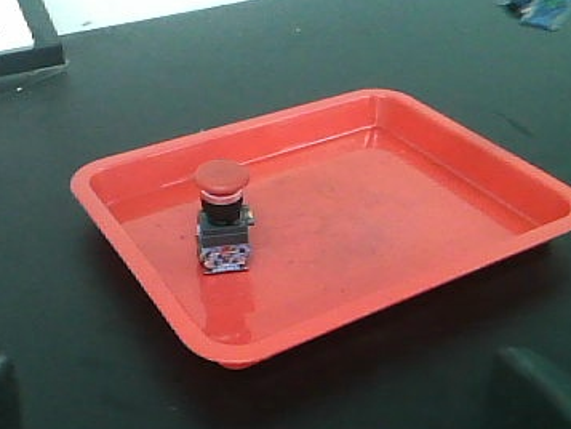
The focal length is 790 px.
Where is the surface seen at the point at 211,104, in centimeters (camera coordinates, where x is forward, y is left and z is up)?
(79.3, 7.4, 11.1)

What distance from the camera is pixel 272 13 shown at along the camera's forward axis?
40.07 inches

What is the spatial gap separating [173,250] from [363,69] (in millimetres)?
382

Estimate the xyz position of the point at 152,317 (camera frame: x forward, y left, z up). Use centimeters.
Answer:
(52.3, 8.8, -6.9)

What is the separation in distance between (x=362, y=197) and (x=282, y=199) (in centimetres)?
6.5

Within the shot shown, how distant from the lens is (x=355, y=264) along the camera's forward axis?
1.875 feet

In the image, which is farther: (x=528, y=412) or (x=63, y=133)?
(x=63, y=133)

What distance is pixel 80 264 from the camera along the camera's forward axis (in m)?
0.57

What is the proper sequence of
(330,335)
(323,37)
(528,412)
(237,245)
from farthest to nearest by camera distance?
(323,37) → (237,245) → (330,335) → (528,412)

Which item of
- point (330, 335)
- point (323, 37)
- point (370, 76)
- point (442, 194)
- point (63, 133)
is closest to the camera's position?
point (330, 335)

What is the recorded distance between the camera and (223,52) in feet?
2.98

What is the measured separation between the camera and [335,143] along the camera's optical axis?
0.73 metres

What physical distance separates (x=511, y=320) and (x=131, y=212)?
0.972ft

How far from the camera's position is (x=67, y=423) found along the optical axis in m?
0.45

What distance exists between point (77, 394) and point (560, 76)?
0.63 metres

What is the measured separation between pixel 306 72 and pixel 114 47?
0.766 ft

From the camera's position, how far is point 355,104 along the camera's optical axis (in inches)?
29.17

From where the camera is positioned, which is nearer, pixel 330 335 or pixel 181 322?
pixel 181 322

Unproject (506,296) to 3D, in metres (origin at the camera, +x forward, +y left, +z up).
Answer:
(0.550, -0.151, -0.057)

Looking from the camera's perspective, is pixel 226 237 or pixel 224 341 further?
pixel 226 237

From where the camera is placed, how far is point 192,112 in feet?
2.56

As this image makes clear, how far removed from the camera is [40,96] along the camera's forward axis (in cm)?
80.3

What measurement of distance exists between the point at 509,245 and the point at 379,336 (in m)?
0.11
